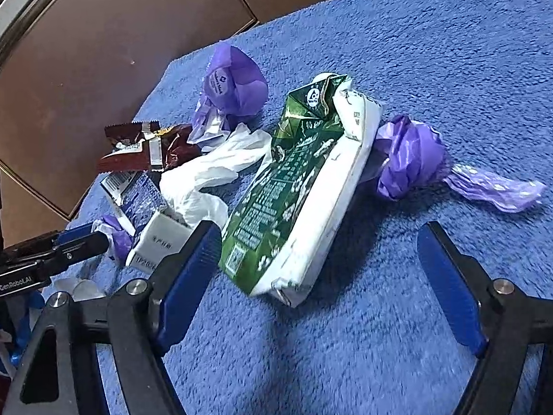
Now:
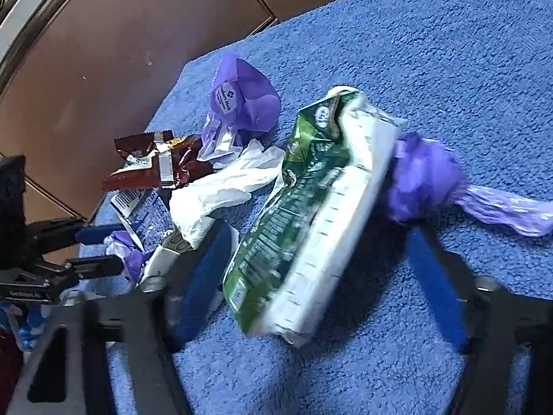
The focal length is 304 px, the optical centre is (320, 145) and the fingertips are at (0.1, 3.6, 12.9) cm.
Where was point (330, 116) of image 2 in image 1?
[321, 96]
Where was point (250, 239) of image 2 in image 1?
[243, 208]
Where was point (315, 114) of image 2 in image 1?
[307, 95]
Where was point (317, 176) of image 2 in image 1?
[308, 148]
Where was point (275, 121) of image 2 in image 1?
[260, 108]
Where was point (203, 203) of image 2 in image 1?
[195, 178]
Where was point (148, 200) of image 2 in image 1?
[138, 182]
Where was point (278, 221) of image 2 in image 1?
[272, 189]
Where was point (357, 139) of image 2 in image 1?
[347, 115]
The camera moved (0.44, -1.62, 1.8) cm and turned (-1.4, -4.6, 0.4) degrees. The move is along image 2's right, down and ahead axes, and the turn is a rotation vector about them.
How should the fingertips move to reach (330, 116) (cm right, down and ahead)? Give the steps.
Match in image 1: (321, 96)
Lens distortion: small
Without the rotation = (321, 96) rotated by (1.4, 4.6, -0.4) degrees = (345, 88)
Disparity in y = 88 - 116 = -28 px
Pixels from centre = 88 - 145 = -57 px
Depth = (focal length * move down - pixels from centre * move ahead) / disparity = (304 * (-1.62) - (-57) * 1.8) / (-28) = (-492.48 - (-102.6)) / (-28) = -389.88 / (-28) = 13.9 cm
Right of the camera = (x - centre x) * depth / focal length = (330 - 320) * 13.9 / 304 = 0.5 cm
Down from the camera = (y - centre y) * depth / focal length = (116 - 145) * 13.9 / 304 = -1.3 cm
Offset = (right, down, depth) - fingertips = (0.5, -1.3, 13.9) - (0.1, 3.6, 12.9) = (0.4, -4.9, 1.0) cm
Between the fingers? no
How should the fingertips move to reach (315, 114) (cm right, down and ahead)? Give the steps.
Match in image 1: (307, 95)
Lens distortion: small
Without the rotation = (307, 95) rotated by (1.4, 4.6, -0.4) degrees = (331, 87)
Disparity in y = 87 - 114 = -27 px
Pixels from centre = 87 - 145 = -58 px
Depth = (focal length * move down - pixels from centre * move ahead) / disparity = (304 * (-1.62) - (-58) * 1.8) / (-27) = (-492.48 - (-104.4)) / (-27) = -388.08 / (-27) = 14.4 cm
Right of the camera = (x - centre x) * depth / focal length = (315 - 320) * 14.4 / 304 = -0.2 cm
Down from the camera = (y - centre y) * depth / focal length = (114 - 145) * 14.4 / 304 = -1.5 cm
Offset = (right, down, depth) - fingertips = (-0.2, -1.5, 14.4) - (0.1, 3.6, 12.9) = (-0.3, -5.1, 1.5) cm
Between the fingers? no
